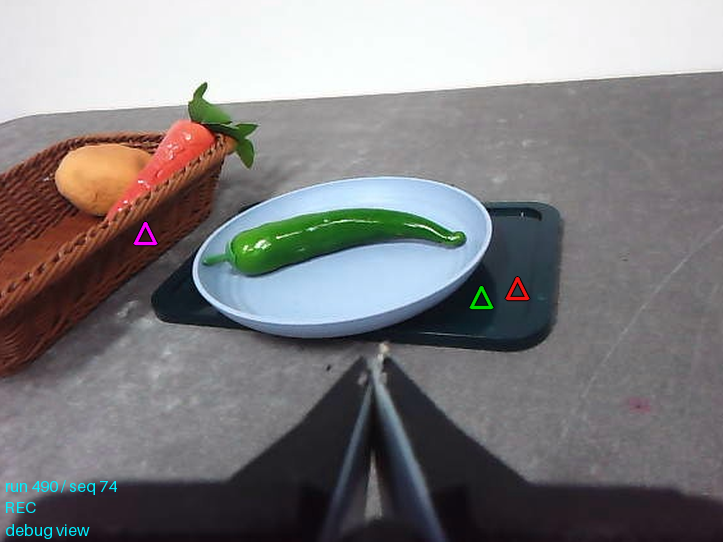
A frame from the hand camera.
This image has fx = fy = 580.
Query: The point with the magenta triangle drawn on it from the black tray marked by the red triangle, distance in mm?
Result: 269mm.
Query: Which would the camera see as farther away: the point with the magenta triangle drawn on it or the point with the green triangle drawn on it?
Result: The point with the magenta triangle drawn on it.
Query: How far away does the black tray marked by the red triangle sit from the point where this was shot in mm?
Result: 352mm.
